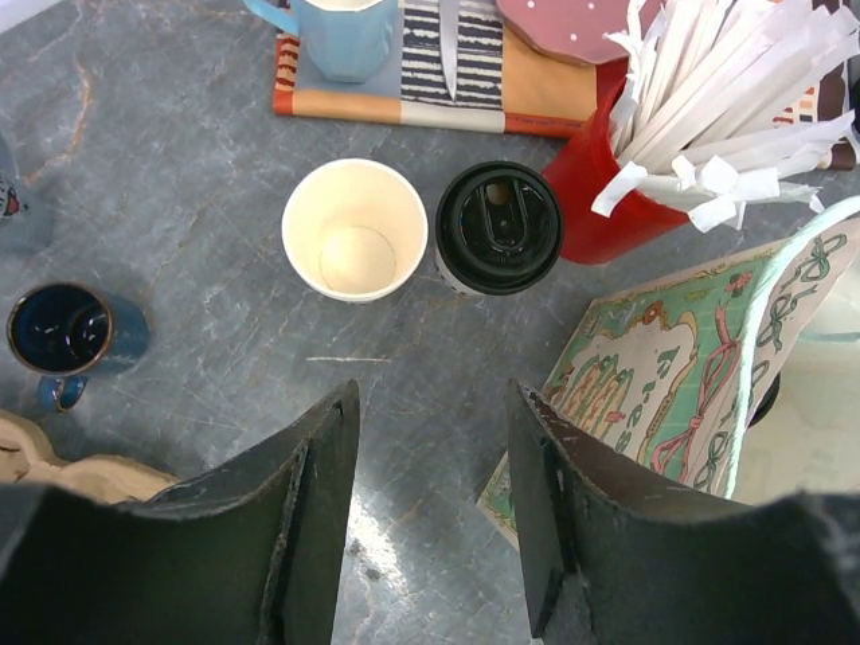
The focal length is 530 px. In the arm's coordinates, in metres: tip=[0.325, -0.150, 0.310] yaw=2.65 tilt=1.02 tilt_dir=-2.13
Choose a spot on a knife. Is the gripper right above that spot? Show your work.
Knife: pixel (446, 36)
Spot straight below the gripper: (400, 394)
Error right in the picture ≈ 0.042 m
Error up in the picture ≈ 0.323 m
Picture right, in the arm's axes = (cos(yaw), sin(yaw)) = (cos(2.65), sin(2.65)) = (-0.882, 0.472)
Picture up, in the arm's axes = (-sin(yaw), cos(yaw)) = (-0.472, -0.882)
Move = error right × picture right + error up × picture up = 0.042 × (-0.882, 0.472) + 0.323 × (-0.472, -0.882) = (-0.190, -0.265) m
Goal = tip + move = (0.325, -0.150) + (-0.190, -0.265) = (0.135, -0.415) m
Length of the move = √((-0.190)² + (-0.265)²) = 0.326 m
Lined up (within 0.02 m)? 0.326 ≥ 0.02, so no
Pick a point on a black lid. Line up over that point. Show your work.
Black lid: pixel (500, 229)
Spot straight below the gripper: (400, 394)
Error right in the picture ≈ 0.062 m
Error up in the picture ≈ 0.106 m
Picture right, in the arm's axes = (cos(yaw), sin(yaw)) = (cos(2.65), sin(2.65)) = (-0.882, 0.472)
Picture up, in the arm's axes = (-sin(yaw), cos(yaw)) = (-0.472, -0.882)
Move = error right × picture right + error up × picture up = 0.062 × (-0.882, 0.472) + 0.106 × (-0.472, -0.882) = (-0.105, -0.064) m
Goal = tip + move = (0.325, -0.150) + (-0.105, -0.064) = (0.220, -0.214) m
Length of the move = √((-0.105)² + (-0.064)²) = 0.123 m
Lined up before the move (within 0.02 m)? 0.123 ≥ 0.02, so no
